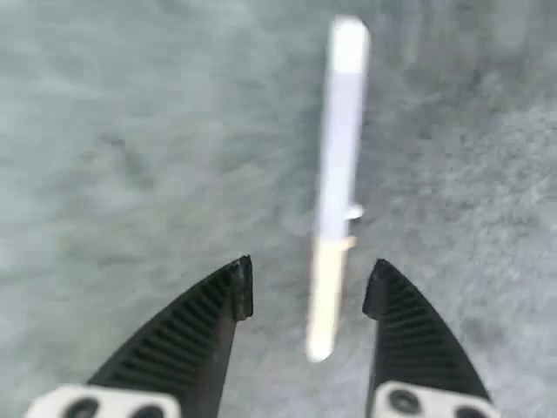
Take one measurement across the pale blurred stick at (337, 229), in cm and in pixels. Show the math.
True size: about 14.1 cm
Endpoints: (328, 356), (353, 17)
Size in the image = sqrt((353 - 328)^2 + (356 - 17)^2) = 340 px
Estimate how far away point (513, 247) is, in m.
0.159
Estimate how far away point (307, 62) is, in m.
0.132
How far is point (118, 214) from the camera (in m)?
0.158
